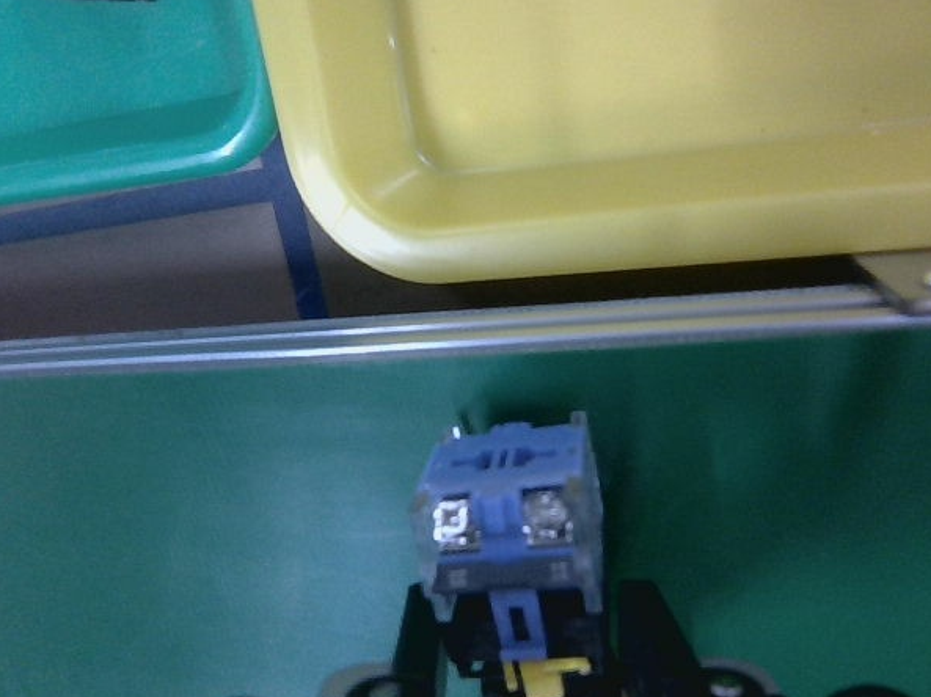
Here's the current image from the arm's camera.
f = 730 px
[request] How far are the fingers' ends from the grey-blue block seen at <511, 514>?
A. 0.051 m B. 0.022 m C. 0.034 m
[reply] A
